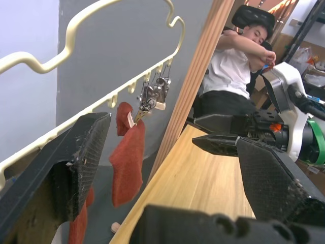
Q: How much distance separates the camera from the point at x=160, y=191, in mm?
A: 456 mm or so.
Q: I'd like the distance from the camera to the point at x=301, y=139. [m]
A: Roughly 0.22 m from the viewpoint.
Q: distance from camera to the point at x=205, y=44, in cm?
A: Roughly 48 cm from the viewpoint.
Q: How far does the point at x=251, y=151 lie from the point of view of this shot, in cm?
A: I'd estimate 10 cm.
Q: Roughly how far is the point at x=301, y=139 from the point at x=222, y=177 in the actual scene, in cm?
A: About 33 cm.
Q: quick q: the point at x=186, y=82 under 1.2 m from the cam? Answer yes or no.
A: yes
